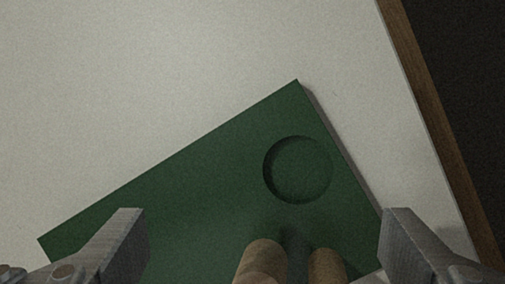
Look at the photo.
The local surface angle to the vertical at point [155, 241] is 90 degrees.
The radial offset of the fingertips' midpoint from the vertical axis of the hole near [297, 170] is 1.1 centimetres.
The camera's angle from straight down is 10 degrees.
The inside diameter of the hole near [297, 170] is 4.2 centimetres.
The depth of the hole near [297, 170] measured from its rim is 1.1 centimetres.
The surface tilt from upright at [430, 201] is 90 degrees.
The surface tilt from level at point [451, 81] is 90 degrees.
